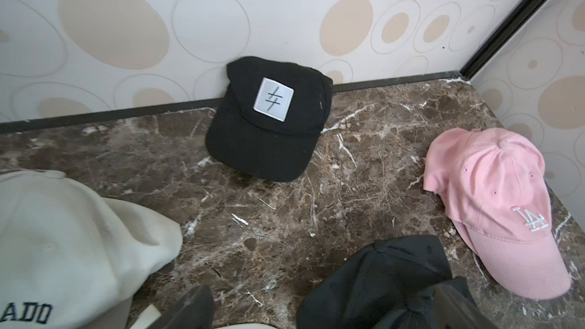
Next target the close black cap at (273, 111): what gripper-frame move gets the fingertips there? Answer: 73 millimeters to the left, 3 millimeters up and 287 millimeters forward, relative to the hand.
My fingers vs the pink cap at (484, 169): how far apart, left to right? Answer: Estimate: 259 millimeters to the right.
By how much should the gripper move forward to bring its tips level with the pink cap at (484, 169)? Answer: About 256 millimeters.
